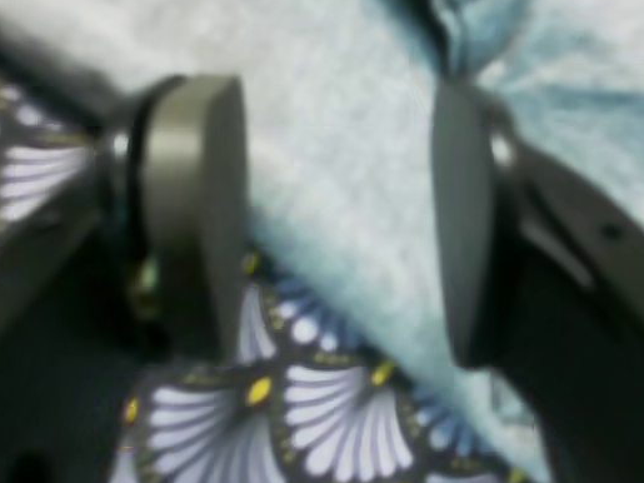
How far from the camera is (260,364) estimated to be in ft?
0.49

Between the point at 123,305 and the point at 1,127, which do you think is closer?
the point at 123,305

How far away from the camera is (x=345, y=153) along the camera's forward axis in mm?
153

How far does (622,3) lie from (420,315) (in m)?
0.09

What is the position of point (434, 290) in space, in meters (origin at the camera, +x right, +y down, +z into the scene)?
(0.025, 0.010, 0.152)

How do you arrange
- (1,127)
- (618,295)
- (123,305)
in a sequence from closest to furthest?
(618,295) → (123,305) → (1,127)

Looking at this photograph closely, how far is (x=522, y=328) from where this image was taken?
0.295 feet

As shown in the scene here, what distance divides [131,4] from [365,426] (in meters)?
0.11

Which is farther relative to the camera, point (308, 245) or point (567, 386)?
point (308, 245)

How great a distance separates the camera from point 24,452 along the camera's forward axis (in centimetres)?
7.3

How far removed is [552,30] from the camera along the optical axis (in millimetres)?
148

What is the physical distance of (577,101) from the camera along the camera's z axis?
0.15 m

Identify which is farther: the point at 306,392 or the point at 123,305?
the point at 306,392

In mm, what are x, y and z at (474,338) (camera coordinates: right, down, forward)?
(21, 13, 97)

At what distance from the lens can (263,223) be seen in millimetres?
148

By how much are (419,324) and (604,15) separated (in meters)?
0.08

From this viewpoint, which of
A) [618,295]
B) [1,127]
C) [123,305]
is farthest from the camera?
[1,127]

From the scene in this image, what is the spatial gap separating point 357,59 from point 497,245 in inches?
3.34

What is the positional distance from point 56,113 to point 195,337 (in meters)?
0.08

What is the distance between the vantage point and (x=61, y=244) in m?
0.08

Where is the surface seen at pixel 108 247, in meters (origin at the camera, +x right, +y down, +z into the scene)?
(-0.027, 0.000, 0.086)

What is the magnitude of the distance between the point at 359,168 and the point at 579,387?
84mm

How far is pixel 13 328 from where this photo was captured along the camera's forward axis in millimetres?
69
